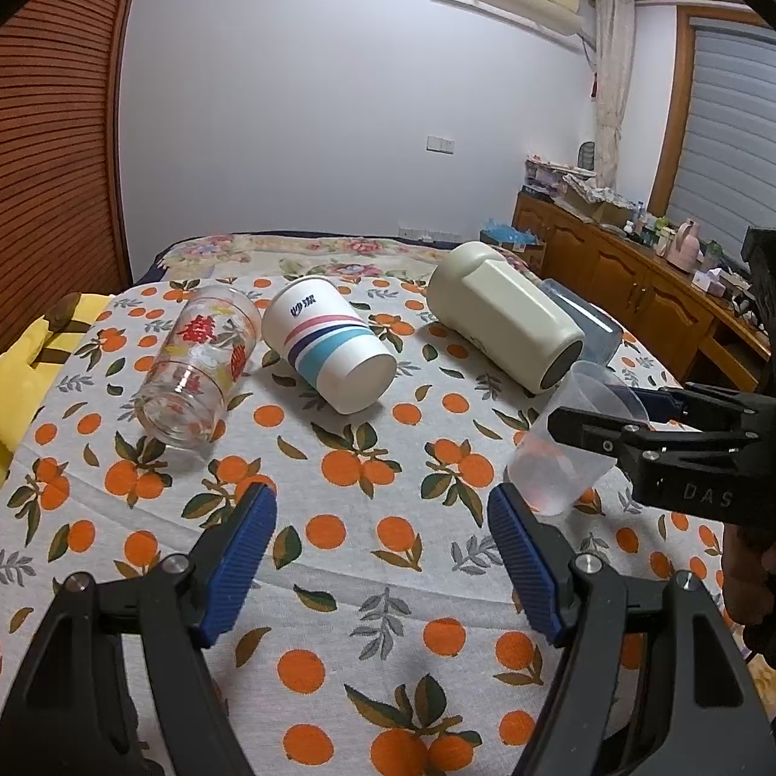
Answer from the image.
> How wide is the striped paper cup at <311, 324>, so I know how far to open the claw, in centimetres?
5.4
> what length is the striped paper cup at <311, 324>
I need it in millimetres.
101
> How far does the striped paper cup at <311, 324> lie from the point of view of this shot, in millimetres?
234
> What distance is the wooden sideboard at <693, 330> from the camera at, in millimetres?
1026
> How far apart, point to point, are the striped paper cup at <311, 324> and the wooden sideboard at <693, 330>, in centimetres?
147.5
